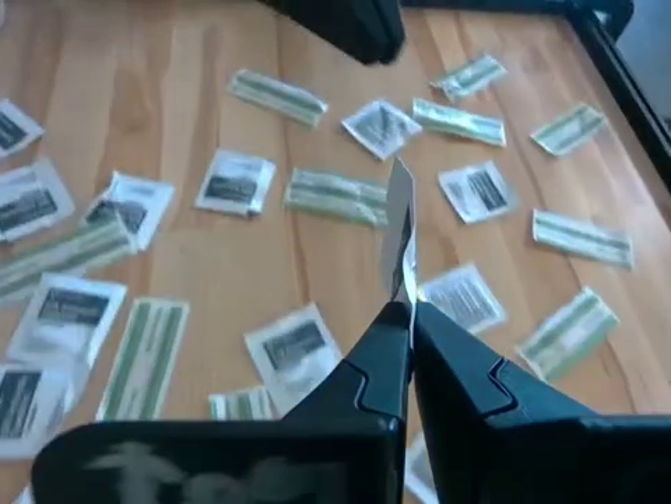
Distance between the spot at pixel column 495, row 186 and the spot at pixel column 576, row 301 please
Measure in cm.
About 11.5 cm apart.

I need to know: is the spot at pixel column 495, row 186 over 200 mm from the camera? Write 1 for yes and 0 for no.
1

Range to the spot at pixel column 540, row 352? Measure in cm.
31.0 cm or so.

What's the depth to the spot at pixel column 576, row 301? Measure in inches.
13.1 in, roughly.

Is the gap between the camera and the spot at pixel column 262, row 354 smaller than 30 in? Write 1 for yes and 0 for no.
1

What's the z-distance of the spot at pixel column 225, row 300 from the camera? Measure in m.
The camera is 0.312 m from the spot at pixel column 225, row 300.

